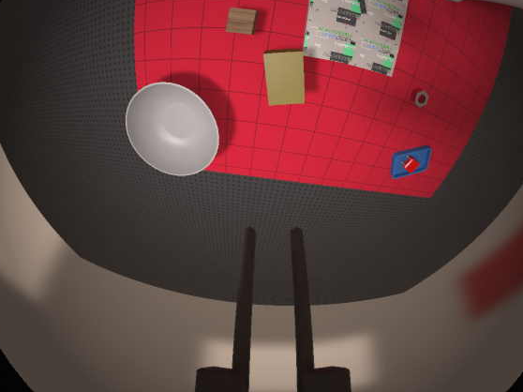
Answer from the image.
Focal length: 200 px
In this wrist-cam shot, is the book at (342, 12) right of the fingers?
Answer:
Yes.
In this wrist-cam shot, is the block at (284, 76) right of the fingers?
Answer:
Yes.
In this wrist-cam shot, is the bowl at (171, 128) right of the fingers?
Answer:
No.
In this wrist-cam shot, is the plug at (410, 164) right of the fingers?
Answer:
Yes.
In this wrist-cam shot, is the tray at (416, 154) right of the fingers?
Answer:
Yes.
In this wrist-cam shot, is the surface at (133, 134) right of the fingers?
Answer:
No.
